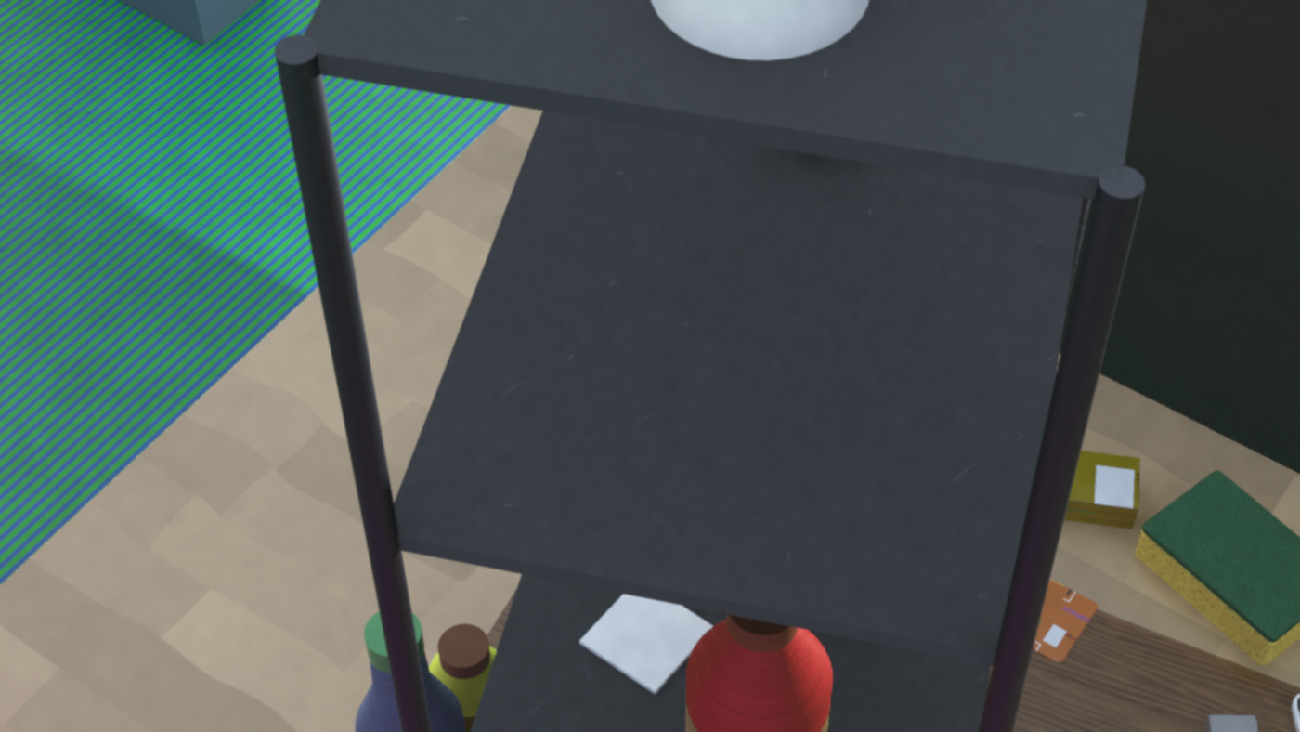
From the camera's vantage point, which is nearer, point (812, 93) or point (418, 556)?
point (812, 93)

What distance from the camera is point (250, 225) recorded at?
254.1cm

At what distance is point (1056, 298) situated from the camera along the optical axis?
91.5 centimetres

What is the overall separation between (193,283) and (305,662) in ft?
3.81

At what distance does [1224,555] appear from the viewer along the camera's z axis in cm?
140.4

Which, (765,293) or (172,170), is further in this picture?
(172,170)

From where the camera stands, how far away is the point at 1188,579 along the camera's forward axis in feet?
4.62

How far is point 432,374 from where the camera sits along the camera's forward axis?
154.7 cm

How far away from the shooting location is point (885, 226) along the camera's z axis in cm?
94.2

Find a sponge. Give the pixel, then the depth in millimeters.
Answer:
(1229, 564), 1400 millimeters

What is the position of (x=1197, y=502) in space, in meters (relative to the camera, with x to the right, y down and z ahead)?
(0.357, 0.089, 1.431)

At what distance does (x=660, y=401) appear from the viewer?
0.88 m

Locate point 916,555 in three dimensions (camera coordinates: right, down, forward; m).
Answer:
(0.101, 0.072, 0.834)

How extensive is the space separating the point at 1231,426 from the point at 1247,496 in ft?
0.94

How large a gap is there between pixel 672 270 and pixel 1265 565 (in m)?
0.63

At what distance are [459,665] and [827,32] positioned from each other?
0.71 m

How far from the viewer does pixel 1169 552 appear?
4.622 feet

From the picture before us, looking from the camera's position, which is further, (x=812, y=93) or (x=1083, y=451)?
(x=1083, y=451)
